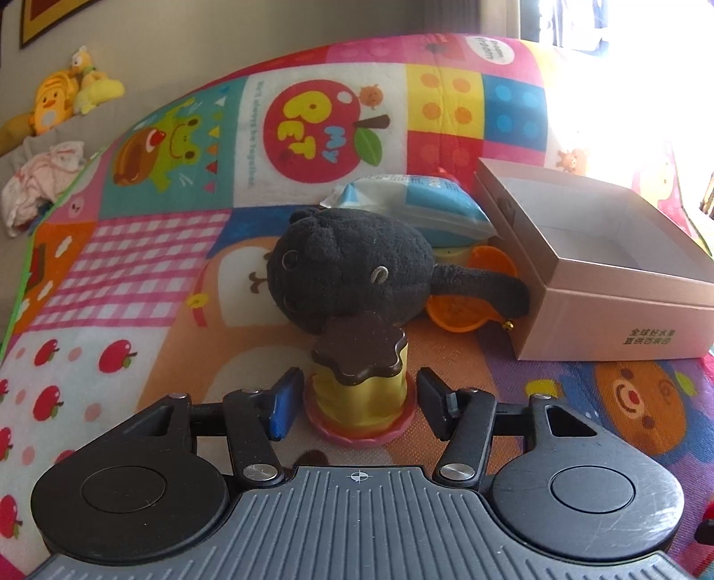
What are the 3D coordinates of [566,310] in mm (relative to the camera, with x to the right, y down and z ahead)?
(109, 8, 149)

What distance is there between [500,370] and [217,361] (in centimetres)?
16.4

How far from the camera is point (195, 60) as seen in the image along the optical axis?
86.7cm

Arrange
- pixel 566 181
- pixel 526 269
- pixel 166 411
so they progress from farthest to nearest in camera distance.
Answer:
pixel 566 181 → pixel 526 269 → pixel 166 411

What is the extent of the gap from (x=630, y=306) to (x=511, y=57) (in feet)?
1.332

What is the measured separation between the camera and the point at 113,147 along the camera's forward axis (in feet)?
1.142

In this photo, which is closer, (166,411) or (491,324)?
(166,411)

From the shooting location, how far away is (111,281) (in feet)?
0.830

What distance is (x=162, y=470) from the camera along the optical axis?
0.054m

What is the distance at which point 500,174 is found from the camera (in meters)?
0.281

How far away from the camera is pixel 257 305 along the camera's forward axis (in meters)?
0.223

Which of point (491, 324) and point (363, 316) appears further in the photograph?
point (491, 324)

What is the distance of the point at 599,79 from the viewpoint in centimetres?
34.5

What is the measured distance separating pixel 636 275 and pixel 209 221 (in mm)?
375

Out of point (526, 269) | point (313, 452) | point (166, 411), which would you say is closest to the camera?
point (166, 411)

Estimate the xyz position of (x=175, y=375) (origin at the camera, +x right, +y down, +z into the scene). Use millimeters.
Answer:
(-107, 48, 171)

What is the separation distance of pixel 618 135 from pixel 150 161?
0.681m

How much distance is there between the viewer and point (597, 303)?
0.143 metres

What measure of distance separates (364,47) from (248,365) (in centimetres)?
41.4

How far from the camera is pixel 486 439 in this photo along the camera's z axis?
7.3cm

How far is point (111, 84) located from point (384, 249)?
1260 millimetres

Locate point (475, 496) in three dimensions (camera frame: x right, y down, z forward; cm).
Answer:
(2.2, 3.8, 5.2)

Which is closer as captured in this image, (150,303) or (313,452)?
(313,452)
